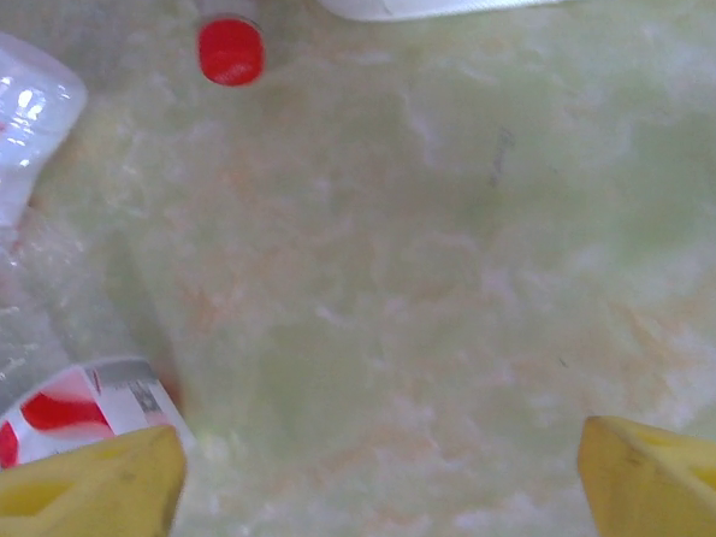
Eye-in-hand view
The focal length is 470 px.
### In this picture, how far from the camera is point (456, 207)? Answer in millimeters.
approximately 213 millimeters

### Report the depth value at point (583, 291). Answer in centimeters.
approximately 19.3 centimeters

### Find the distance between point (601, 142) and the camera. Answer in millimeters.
approximately 197 millimeters

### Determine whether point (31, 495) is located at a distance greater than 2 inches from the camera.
yes

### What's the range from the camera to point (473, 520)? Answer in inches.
approximately 7.7 inches

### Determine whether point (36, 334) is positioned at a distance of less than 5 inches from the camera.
no

